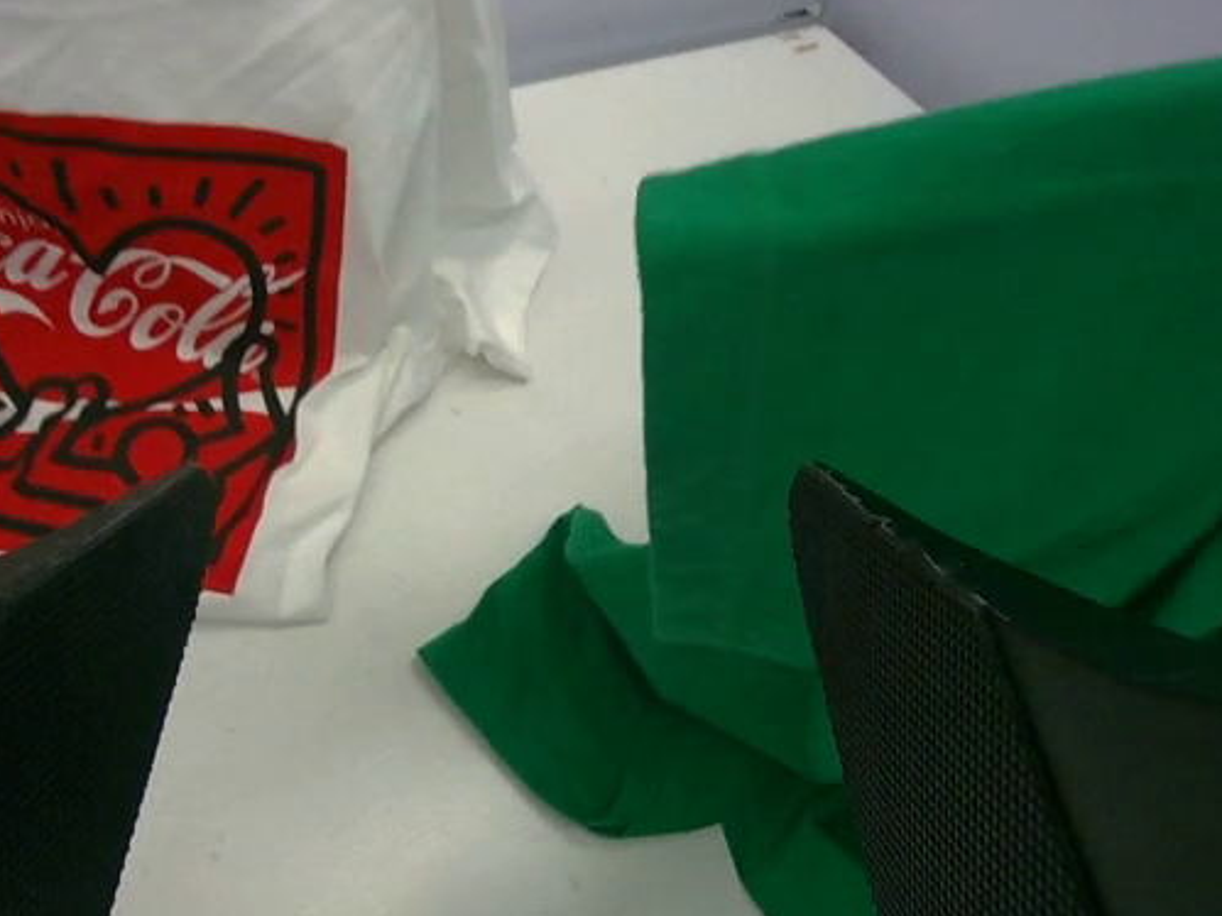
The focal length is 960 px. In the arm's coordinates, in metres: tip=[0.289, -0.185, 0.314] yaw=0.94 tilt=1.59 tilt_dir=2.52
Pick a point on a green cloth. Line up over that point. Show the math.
Green cloth: pixel (1027, 312)
Where the gripper would land: below the image
Error right in the image: about 0.088 m
Error up in the image: about 0.037 m
Image right, in the arm's axes = (cos(yaw), sin(yaw)) = (cos(0.94), sin(0.94)) = (0.590, 0.808)
Image up, in the arm's axes = (-sin(yaw), cos(yaw)) = (-0.808, 0.590)
Move = error right * image right + error up * image up = 0.088 * (0.590, 0.808) + 0.037 * (-0.808, 0.590) = (0.022, 0.093) m
Target = tip + move = (0.289, -0.185) + (0.022, 0.093) = (0.311, -0.092) m
Distance to move = sqrt(0.022^2 + 0.093^2) = 0.096 m
Already lined up (within 0.02 m)? 0.096 >= 0.02, so no
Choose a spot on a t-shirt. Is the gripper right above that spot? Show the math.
T-shirt: pixel (133, 177)
Where the gripper would land: below the image
Error right in the image: about -0.148 m
Error up in the image: about 0.271 m
Image right, in the arm's axes = (cos(yaw), sin(yaw)) = (cos(0.94), sin(0.94)) = (0.590, 0.808)
Image up, in the arm's axes = (-sin(yaw), cos(yaw)) = (-0.808, 0.590)
Move = error right * image right + error up * image up = -0.148 * (0.590, 0.808) + 0.271 * (-0.808, 0.590) = (-0.306, 0.040) m
Target = tip + move = (0.289, -0.185) + (-0.306, 0.040) = (-0.017, -0.145) m
Distance to move = sqrt((-0.306)^2 + 0.040^2) = 0.309 m
Lined up (within 0.02 m)? 0.309 >= 0.02, so no
